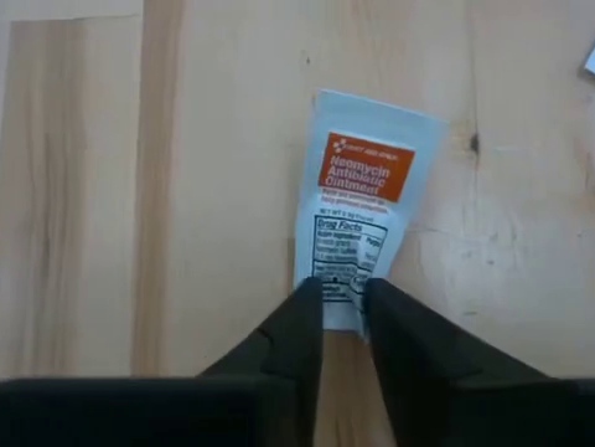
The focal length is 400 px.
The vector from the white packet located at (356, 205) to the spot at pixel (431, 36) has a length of 5.6 cm.
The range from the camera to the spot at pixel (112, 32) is 12.1 cm.
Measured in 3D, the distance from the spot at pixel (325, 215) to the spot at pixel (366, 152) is 1.8 cm.
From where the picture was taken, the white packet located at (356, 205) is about 10.0 cm away.
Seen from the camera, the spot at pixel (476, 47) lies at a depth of 11.2 cm.
